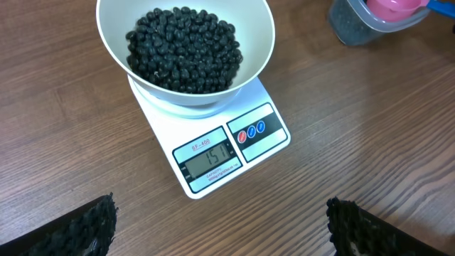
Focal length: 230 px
alignment move for the bowl at pixel (x=263, y=49) (millimeters)? Use signs: + is right and down. (+37, -40)
Which is nearer to the fingertips of the gripper, the beans at pixel (x=185, y=49) or the scale at pixel (x=212, y=158)? scale
What is the remaining forward travel for the fingers to reach the bowl at pixel (x=263, y=49) (millimeters)? 182
